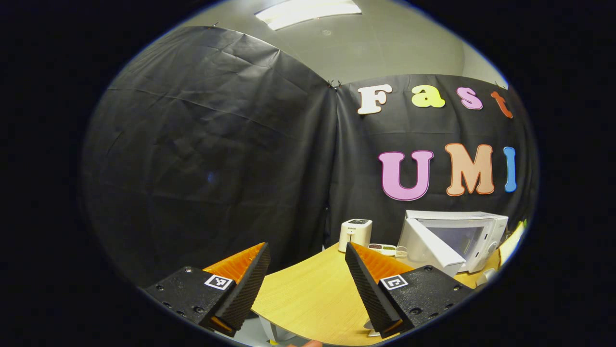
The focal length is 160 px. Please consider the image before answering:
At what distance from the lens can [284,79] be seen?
0.667 m

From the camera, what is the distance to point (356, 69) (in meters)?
1.018

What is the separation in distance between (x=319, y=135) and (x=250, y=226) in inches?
25.71

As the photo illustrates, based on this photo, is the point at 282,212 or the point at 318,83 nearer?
the point at 282,212

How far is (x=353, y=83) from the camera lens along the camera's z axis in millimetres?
1027

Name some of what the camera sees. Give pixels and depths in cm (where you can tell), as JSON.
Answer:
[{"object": "microwave", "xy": [457, 236]}, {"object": "small dish", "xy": [385, 249], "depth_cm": 60.0}, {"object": "white toaster", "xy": [355, 232], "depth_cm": 56.5}]

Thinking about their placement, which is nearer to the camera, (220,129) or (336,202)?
(220,129)

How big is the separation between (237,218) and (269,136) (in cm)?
39.0

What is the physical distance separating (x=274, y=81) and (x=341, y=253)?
3.203ft

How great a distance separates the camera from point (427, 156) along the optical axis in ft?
1.984

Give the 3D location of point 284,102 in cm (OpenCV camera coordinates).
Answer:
(-11.1, -41.5, 67.5)

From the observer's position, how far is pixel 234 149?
50.0cm

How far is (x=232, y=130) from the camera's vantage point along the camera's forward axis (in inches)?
19.35

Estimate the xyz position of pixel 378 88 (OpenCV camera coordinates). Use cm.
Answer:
(52.8, -73.5, 86.8)

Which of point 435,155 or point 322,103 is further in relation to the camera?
point 322,103

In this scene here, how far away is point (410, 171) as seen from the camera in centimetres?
67.1

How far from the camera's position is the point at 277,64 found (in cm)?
63.0

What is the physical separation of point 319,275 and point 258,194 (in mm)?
397
